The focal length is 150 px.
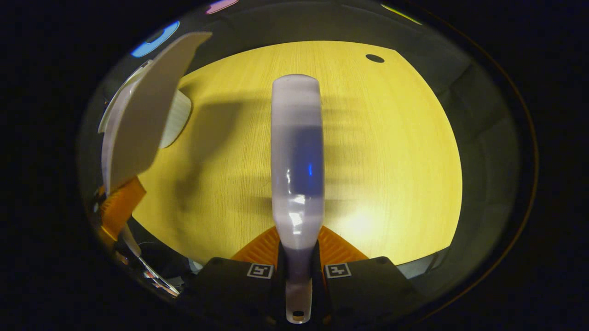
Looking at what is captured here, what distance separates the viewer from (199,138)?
0.27m

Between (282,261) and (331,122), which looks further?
(331,122)

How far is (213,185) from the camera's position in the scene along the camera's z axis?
0.25 metres

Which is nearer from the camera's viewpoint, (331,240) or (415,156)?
(331,240)

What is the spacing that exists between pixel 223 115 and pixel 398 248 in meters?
0.46

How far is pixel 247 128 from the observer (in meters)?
0.26

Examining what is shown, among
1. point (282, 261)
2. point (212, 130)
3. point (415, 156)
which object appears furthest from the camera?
point (212, 130)

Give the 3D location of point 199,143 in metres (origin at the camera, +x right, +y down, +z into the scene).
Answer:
(-0.212, -0.065, 0.271)

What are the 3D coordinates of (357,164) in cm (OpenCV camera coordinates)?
(9.9, -0.9, 21.9)

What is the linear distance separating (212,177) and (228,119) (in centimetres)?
13.7

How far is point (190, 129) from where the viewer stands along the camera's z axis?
0.28m

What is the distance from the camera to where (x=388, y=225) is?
0.634 feet

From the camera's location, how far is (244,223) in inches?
9.06

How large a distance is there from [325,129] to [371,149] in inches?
3.36

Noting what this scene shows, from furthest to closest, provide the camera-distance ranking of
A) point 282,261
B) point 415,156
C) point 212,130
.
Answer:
point 212,130 → point 415,156 → point 282,261

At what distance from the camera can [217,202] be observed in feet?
0.79

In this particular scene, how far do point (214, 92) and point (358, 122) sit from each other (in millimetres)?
353

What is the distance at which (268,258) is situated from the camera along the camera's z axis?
84mm

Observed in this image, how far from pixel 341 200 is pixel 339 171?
0.05 meters

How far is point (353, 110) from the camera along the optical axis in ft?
0.77

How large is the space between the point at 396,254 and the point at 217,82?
0.62 m

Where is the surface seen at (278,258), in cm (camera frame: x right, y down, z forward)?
(-1.2, 7.1, 8.6)
